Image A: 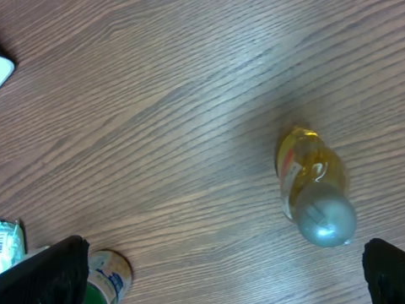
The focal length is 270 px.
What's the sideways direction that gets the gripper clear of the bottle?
left
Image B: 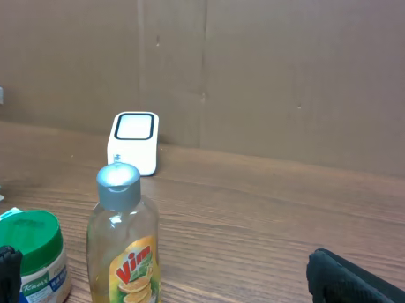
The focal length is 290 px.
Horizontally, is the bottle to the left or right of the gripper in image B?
left
